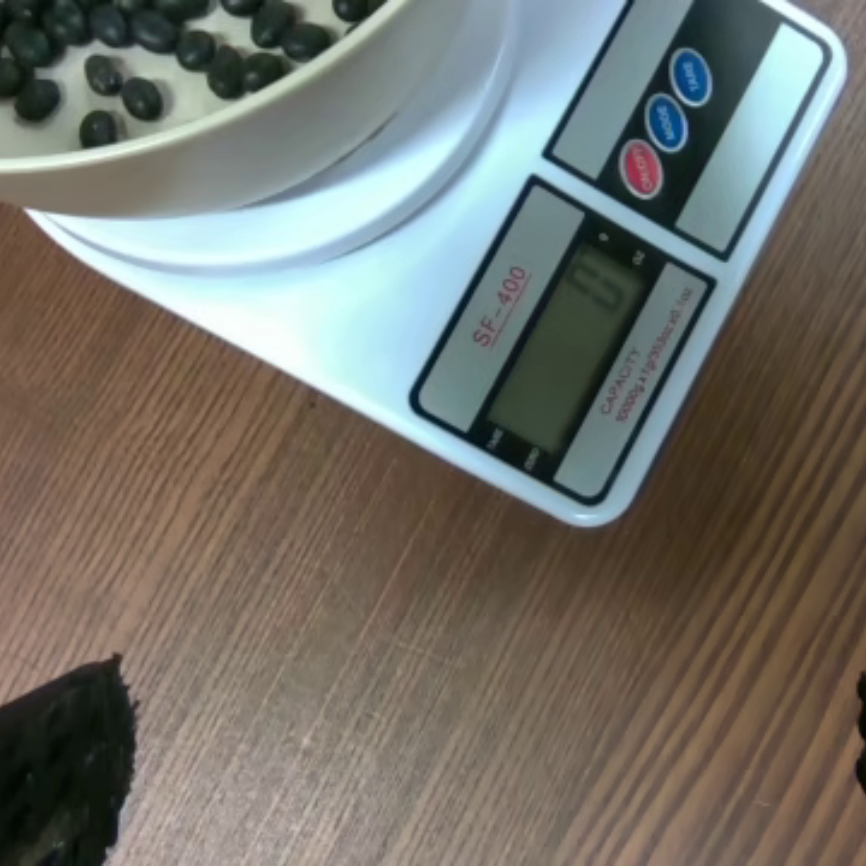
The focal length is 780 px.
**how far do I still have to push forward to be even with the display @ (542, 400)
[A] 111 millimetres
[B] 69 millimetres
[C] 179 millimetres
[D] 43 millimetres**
A

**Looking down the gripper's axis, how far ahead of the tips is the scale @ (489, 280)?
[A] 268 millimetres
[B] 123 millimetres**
B

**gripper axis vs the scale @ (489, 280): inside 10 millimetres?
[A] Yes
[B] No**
B

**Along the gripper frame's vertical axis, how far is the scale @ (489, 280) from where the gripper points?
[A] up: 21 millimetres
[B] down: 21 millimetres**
A

